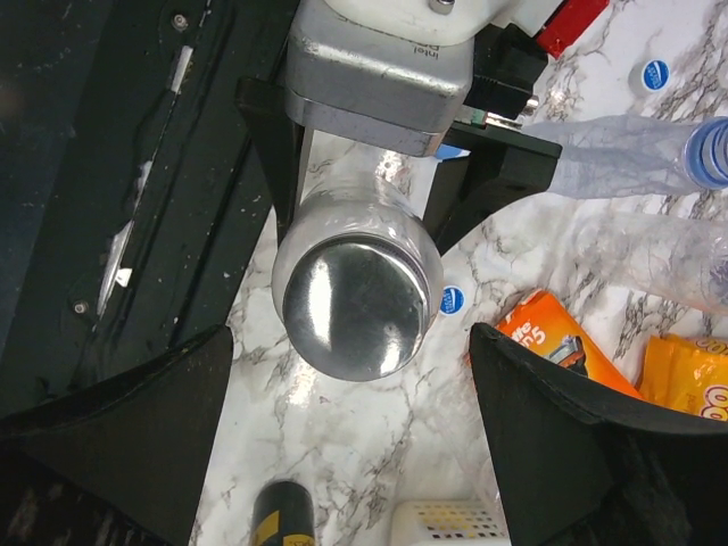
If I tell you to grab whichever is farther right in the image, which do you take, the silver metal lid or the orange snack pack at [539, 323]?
the orange snack pack
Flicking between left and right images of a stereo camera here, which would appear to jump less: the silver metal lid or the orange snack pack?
the orange snack pack
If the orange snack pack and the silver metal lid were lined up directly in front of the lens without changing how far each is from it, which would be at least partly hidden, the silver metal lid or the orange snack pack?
the orange snack pack
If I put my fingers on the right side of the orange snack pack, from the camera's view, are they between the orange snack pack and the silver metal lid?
no
